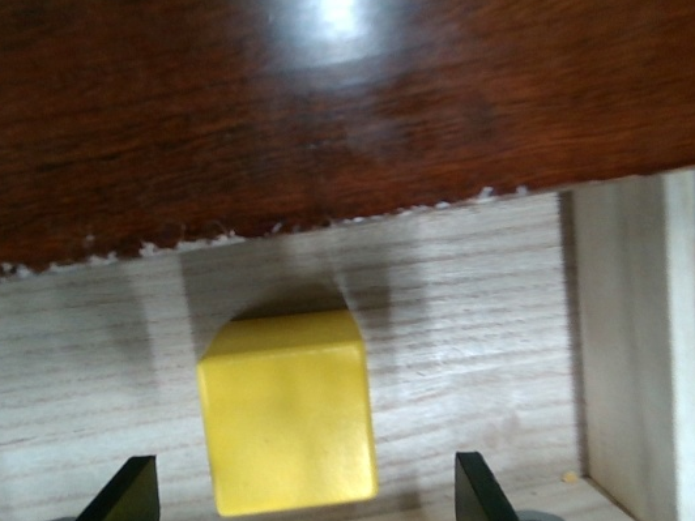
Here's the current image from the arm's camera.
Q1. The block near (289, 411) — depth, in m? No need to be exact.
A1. 0.14 meters

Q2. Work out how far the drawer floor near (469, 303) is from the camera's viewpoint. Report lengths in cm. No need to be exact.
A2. 20 centimeters

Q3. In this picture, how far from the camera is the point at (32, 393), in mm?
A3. 183 millimeters

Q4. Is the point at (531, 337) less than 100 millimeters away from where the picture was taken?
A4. No

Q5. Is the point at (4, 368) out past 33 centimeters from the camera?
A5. No

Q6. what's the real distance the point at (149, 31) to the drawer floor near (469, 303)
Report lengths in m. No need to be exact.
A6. 0.14 meters

